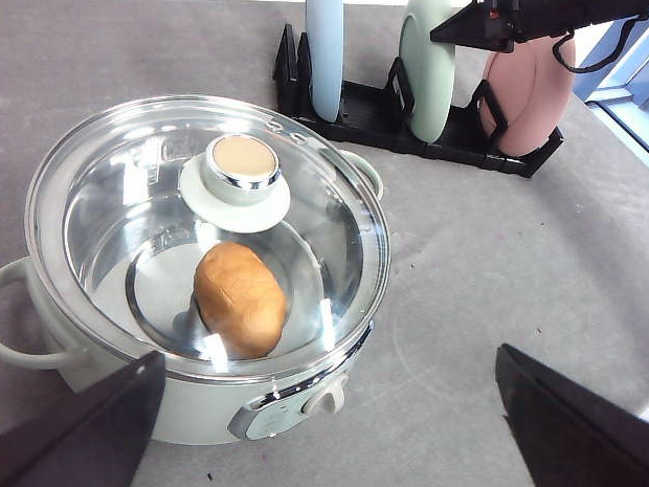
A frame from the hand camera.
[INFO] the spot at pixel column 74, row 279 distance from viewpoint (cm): 28
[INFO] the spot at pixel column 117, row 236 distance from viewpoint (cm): 39
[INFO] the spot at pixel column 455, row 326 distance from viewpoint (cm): 52
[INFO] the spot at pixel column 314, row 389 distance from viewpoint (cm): 31
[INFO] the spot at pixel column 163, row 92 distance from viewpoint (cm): 60
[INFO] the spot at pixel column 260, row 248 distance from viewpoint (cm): 45
